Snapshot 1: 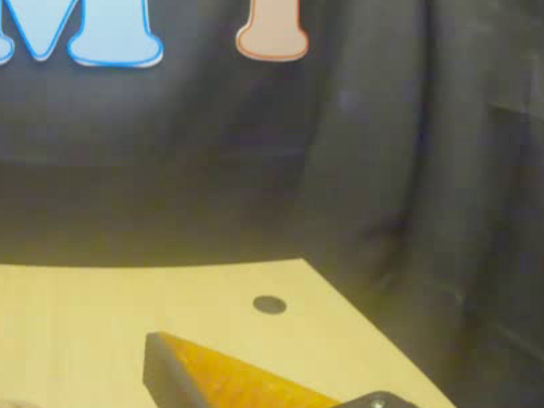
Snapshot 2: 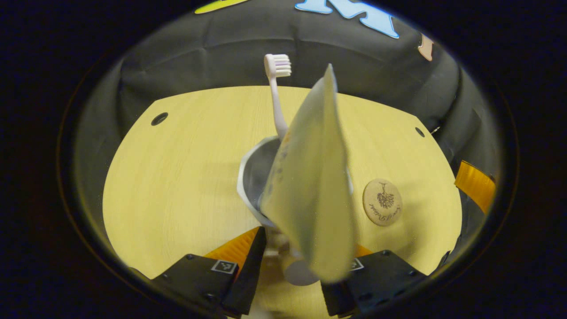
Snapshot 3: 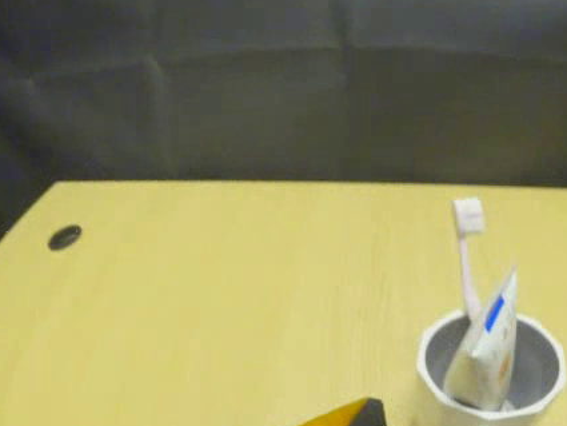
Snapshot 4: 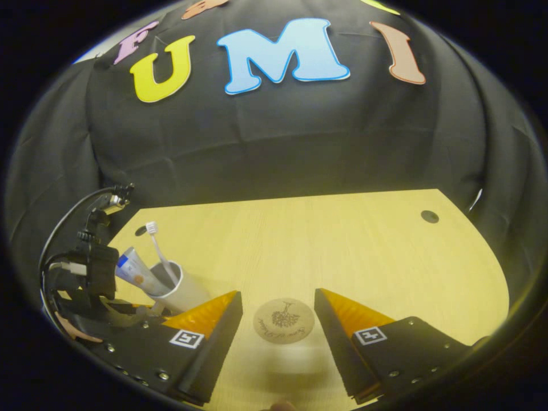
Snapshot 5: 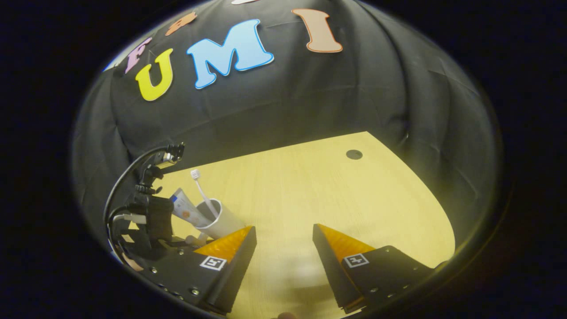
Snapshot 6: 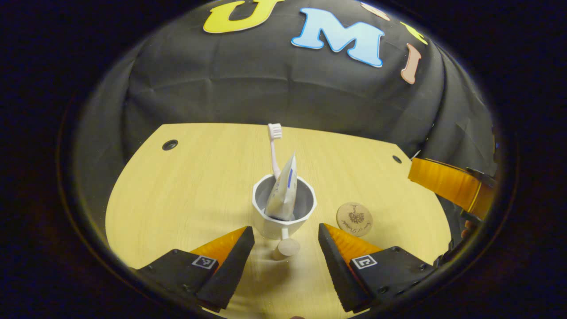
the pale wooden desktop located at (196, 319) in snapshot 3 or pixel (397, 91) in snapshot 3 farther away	Pixel (397, 91) in snapshot 3.
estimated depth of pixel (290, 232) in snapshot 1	86 cm.
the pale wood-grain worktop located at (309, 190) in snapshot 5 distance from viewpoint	35 cm.
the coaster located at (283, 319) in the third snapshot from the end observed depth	22 cm.
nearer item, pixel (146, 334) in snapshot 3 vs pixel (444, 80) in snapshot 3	Pixel (146, 334) in snapshot 3.
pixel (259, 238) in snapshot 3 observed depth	44 cm.
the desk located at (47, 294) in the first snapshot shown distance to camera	54 cm.
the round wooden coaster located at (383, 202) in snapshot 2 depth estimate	20 cm.
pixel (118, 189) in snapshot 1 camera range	68 cm.
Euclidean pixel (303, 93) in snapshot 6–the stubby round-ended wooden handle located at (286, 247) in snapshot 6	55 cm.
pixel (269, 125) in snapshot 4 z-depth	48 cm.
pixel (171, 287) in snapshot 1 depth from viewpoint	64 cm.
